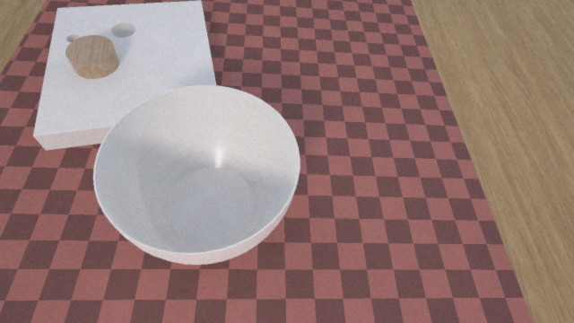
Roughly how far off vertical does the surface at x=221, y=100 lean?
Approximately 5 degrees
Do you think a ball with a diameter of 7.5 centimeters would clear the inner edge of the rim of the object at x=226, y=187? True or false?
True
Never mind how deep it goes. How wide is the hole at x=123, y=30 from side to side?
Approximately 2.9 centimeters
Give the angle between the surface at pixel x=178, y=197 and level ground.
Approximately 0 degrees
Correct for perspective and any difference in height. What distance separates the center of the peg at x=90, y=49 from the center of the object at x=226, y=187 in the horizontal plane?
Approximately 21.0 centimeters
